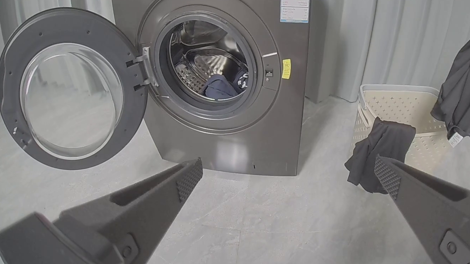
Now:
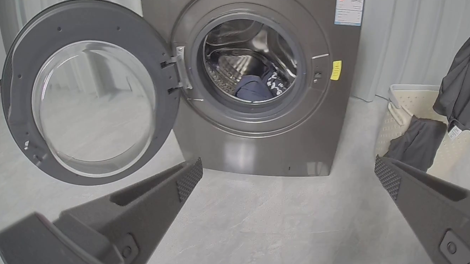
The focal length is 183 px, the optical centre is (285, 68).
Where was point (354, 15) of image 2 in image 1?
[300, 12]
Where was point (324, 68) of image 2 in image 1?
[274, 66]
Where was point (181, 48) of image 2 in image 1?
[146, 48]
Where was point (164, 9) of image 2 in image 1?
[131, 13]
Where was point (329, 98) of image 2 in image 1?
[283, 96]
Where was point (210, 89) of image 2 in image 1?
[175, 87]
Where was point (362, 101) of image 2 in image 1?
[345, 102]
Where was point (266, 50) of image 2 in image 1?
[237, 50]
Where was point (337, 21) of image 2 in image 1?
[283, 19]
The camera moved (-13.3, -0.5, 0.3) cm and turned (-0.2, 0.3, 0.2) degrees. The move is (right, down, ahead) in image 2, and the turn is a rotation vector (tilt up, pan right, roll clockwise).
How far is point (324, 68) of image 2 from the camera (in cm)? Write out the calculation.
Same point in image 1: (274, 66)
Lens distortion: small
Without the rotation = (274, 66) rotated by (0.2, -0.3, -0.2) degrees = (273, 65)
Disparity in x = 273 - 324 = -51 px
Pixels from centre = 273 - 285 = -12 px
Depth = (focal length * move right - pixels from centre * move ahead) / disparity = (183 * (-13.3) - (-12) * 0.3) / (-51) = (-2433.9 - (-3.6)) / (-51) = -2430.3 / (-51) = 47.7 cm
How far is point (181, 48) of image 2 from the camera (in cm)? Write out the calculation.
Same point in image 1: (146, 48)
Lens distortion: too large to triangulate
Estimated depth: about 46.9 cm
